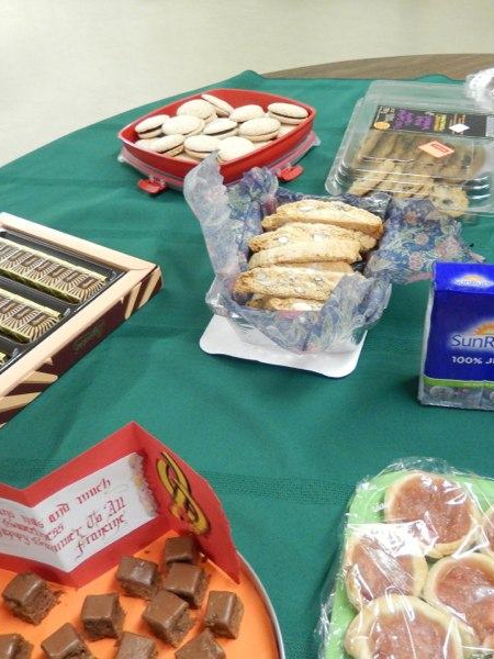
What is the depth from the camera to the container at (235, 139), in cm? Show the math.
Opposite edges: (119, 148), (314, 128)
Actual size parallel to the image plane ≈ 27.4 cm
Size in pixels = sqrt((314 - 119)^2 + (148 - 128)^2) = 196 px
Focal length ≈ 630 px
Depth = focal length * actual size / size in pixels = 630 * 27.4 / 196 = 88.1 cm
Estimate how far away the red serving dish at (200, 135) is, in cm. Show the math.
Opposite edges: (118, 155), (316, 136)
Actual size parallel to the image plane ≈ 27.9 cm
Size in pixels = sqrt((316 - 118)^2 + (155 - 136)^2) = 199 px
Depth = focal length * actual size / size in pixels = 630 * 27.9 / 199 = 88.3 cm
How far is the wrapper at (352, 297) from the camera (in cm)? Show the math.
Opposite edges: (184, 197), (479, 257)
Actual size parallel to the image plane ≈ 29.8 cm
Size in pixels = sqrt((479 - 184)^2 + (257 - 197)^2) = 301 px
Depth = focal length * actual size / size in pixels = 630 * 29.8 / 301 = 62.4 cm
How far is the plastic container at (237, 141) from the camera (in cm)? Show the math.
Opposite edges: (119, 152), (314, 131)
Actual size parallel to the image plane ≈ 27.6 cm
Size in pixels = sqrt((314 - 119)^2 + (152 - 131)^2) = 196 px
Depth = focal length * actual size / size in pixels = 630 * 27.6 / 196 = 88.7 cm
